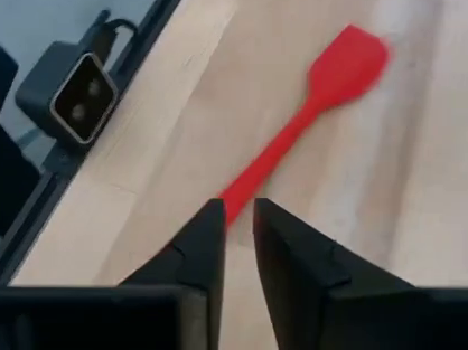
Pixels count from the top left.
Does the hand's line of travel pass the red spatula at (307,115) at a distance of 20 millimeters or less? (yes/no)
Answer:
no
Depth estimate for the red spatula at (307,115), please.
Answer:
The camera is 227 millimeters from the red spatula at (307,115).
